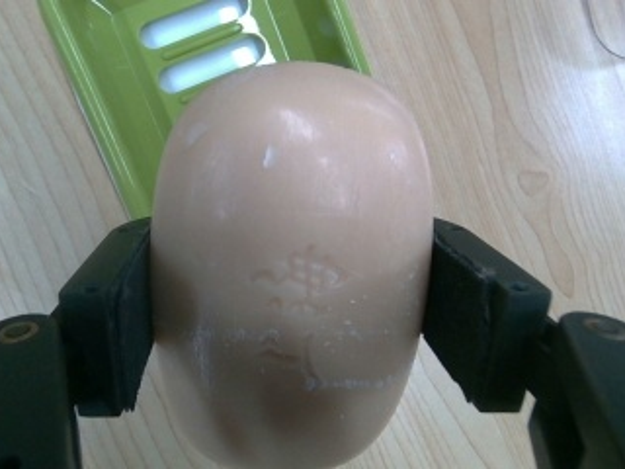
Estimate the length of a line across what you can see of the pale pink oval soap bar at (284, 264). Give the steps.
Physical size ≈ 5.6 cm
Edges: (151, 264), (428, 264)
Apparent size = 428 - 151 = 277 px
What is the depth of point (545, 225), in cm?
19.1
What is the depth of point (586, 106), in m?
0.188
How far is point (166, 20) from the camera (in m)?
0.160
